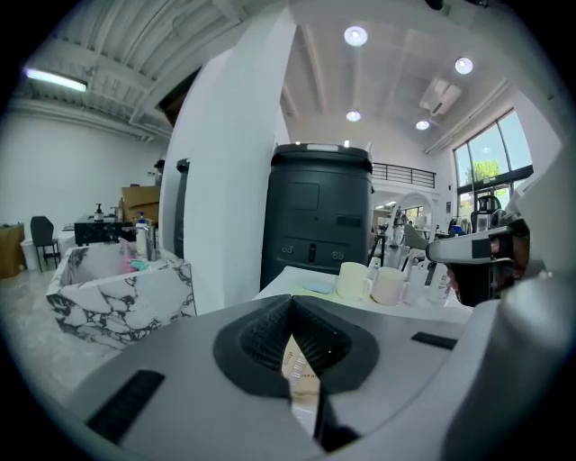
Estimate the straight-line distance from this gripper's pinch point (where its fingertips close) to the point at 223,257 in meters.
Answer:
0.33

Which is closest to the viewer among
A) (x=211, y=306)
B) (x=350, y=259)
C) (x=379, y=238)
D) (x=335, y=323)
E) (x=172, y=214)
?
(x=335, y=323)

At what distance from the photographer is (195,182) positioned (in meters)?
0.39

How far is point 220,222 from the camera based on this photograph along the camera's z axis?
0.36 meters

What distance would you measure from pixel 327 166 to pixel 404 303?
0.60 metres

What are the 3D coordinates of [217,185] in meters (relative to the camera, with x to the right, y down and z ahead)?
(-0.212, -0.123, 0.359)

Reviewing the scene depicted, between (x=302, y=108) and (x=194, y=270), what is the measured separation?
22.119 feet

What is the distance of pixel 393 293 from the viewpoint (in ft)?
1.01

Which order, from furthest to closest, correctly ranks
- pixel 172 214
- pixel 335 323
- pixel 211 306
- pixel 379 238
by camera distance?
1. pixel 379 238
2. pixel 172 214
3. pixel 211 306
4. pixel 335 323

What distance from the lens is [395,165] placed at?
4.49m

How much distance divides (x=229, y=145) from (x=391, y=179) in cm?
642.6

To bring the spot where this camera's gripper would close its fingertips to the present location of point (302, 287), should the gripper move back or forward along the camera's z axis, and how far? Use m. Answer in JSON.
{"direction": "forward", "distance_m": 0.275}

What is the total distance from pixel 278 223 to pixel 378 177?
19.658ft

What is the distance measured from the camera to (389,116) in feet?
12.62

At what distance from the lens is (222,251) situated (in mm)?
365

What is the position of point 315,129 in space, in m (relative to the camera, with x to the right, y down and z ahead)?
(1.047, -4.118, 4.864)

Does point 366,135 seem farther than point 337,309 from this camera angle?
Yes

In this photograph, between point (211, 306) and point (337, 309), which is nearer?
point (337, 309)

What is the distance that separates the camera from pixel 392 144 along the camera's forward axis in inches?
168.52

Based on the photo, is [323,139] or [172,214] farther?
[323,139]

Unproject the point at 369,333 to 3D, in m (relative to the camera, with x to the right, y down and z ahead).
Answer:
(0.037, 0.049, 0.048)

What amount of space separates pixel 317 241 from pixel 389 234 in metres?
0.31

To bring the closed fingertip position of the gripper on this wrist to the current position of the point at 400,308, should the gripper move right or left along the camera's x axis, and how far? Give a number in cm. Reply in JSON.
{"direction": "right", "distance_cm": 31.9}

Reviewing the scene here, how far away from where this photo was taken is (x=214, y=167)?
1.184 feet

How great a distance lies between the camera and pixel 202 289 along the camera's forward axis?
408 millimetres

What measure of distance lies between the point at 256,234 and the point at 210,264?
211 mm

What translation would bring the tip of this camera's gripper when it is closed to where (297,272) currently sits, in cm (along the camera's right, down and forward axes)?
(1.8, 10.7, 36.9)
